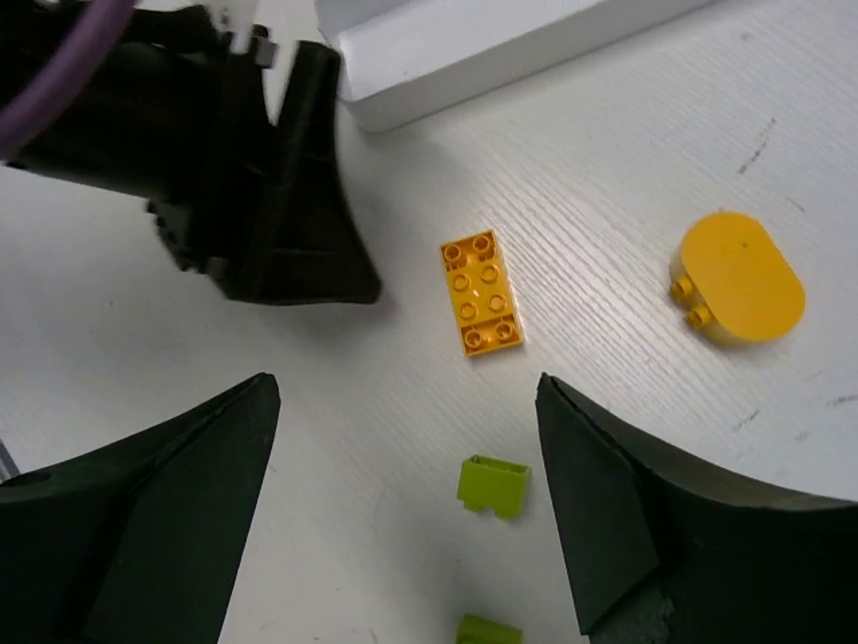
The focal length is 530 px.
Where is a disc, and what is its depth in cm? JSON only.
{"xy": [738, 278], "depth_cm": 23.6}
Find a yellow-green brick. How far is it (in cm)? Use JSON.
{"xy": [492, 483], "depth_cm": 25.4}
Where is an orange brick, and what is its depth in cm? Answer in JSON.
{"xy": [480, 294], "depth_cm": 27.9}
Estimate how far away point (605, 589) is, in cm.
9.4
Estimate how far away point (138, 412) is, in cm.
34.9
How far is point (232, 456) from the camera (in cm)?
11.5
